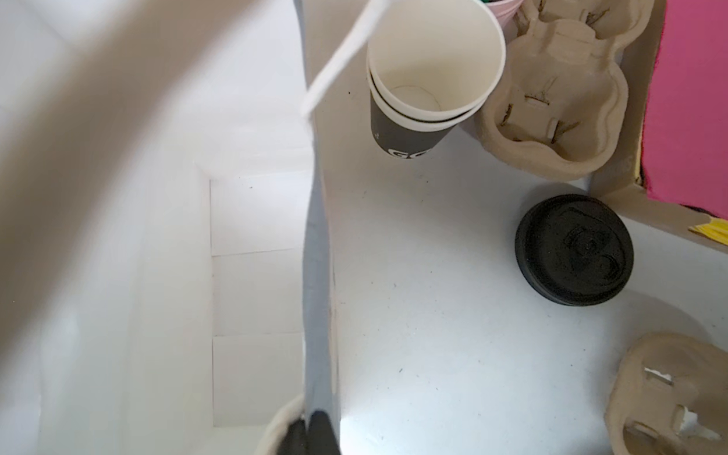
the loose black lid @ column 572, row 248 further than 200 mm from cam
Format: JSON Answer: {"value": true}
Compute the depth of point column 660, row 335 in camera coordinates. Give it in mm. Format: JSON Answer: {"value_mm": 325}
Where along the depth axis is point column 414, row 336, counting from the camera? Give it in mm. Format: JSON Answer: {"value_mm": 354}
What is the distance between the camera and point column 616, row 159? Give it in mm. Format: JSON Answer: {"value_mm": 358}
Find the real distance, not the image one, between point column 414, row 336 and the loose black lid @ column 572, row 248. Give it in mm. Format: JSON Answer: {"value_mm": 145}
